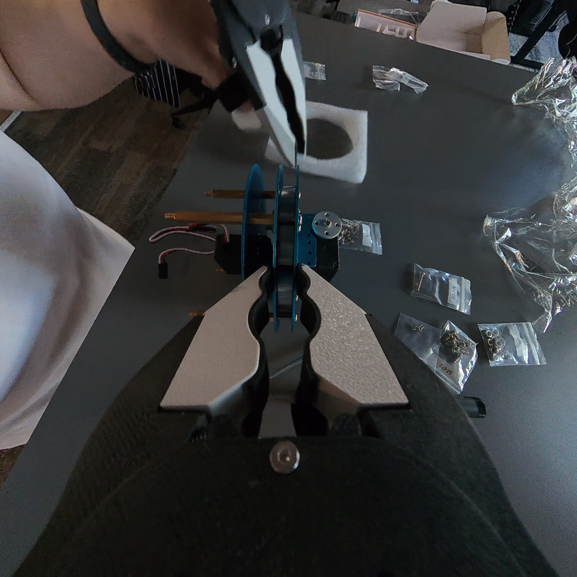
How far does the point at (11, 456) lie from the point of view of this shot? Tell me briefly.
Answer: Depth: 1087 mm.
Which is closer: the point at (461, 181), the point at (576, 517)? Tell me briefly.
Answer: The point at (576, 517), it seems.
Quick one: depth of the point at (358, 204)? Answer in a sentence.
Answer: Its depth is about 283 mm.
